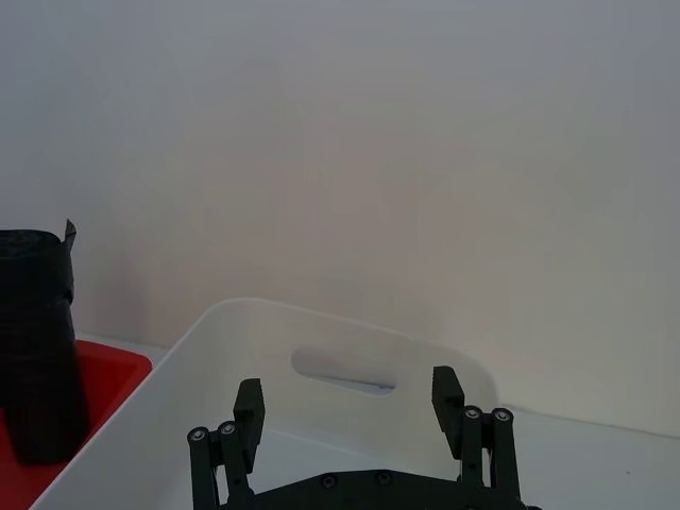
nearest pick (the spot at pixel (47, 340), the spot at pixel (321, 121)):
the spot at pixel (47, 340)
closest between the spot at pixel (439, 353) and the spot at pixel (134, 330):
the spot at pixel (439, 353)
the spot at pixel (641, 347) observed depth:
35.2 centimetres
